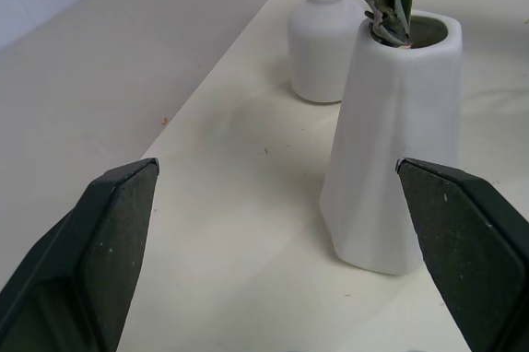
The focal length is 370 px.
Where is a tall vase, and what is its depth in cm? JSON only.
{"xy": [401, 99], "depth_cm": 14.4}
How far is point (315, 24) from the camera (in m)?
0.293
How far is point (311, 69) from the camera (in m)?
0.312
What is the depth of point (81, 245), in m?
0.061
